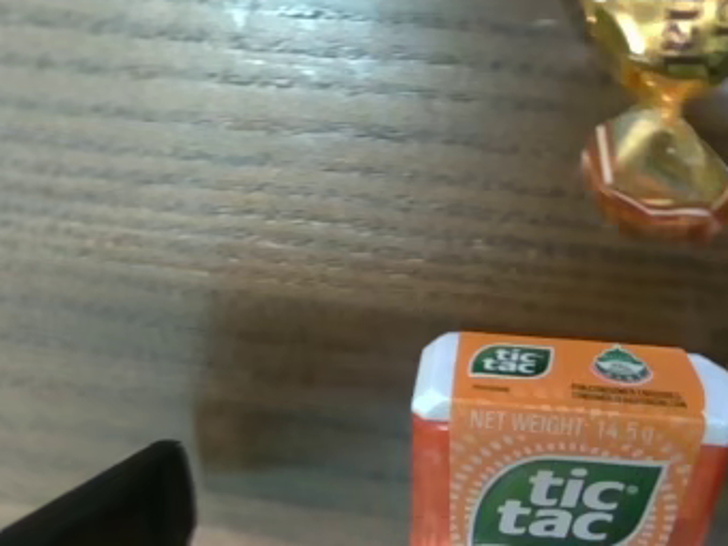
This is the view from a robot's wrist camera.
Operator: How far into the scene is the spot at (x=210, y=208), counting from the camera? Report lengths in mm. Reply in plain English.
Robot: I'd estimate 88 millimeters.
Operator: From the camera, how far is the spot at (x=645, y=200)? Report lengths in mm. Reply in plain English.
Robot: Estimated at 73 millimeters.
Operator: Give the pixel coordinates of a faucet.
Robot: I don't see the faucet anywhere in the frame.
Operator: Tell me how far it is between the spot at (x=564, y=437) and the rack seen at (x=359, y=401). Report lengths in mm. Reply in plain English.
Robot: There isn't a rack in this view.
